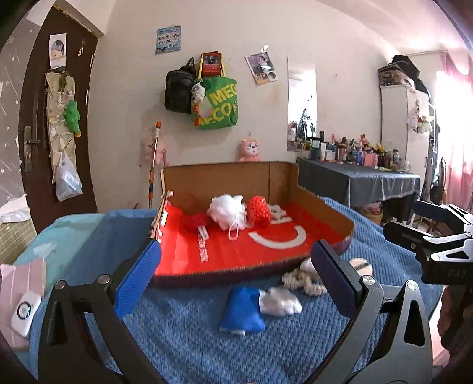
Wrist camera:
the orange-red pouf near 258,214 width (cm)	5.7
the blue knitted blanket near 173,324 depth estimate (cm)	17.2
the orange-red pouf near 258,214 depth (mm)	408
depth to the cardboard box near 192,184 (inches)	17.7
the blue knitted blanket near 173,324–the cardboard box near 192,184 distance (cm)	33.3
